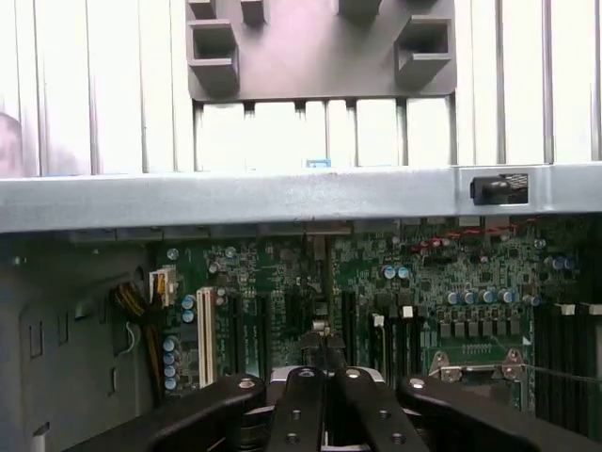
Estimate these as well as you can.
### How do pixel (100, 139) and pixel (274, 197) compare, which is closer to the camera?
Pixel (274, 197), by the look of it.

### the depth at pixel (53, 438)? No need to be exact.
Approximately 156 millimetres.

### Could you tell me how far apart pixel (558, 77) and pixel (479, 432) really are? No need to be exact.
Best guess: 318 millimetres.

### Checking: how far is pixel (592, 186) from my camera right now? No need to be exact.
About 123 millimetres.

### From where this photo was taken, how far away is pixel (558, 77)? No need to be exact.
The camera is 295 millimetres from pixel (558, 77).

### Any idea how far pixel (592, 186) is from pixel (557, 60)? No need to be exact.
roughly 238 millimetres

